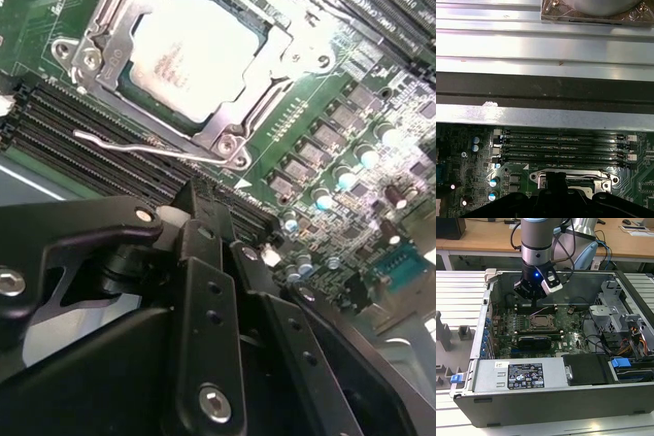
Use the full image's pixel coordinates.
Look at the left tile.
- range to the pale silvery square cpu at x=191, y=53: 16 centimeters.
- measured depth of the point at x=14, y=185: 19 centimeters.
- far object the point at x=248, y=153 vs the point at x=134, y=206: The point at x=248, y=153.
- the point at x=153, y=114 depth from viewpoint: 18 centimeters.
- the point at x=432, y=121 depth (from camera): 19 centimeters.
- the point at x=39, y=121 depth value: 18 centimeters.
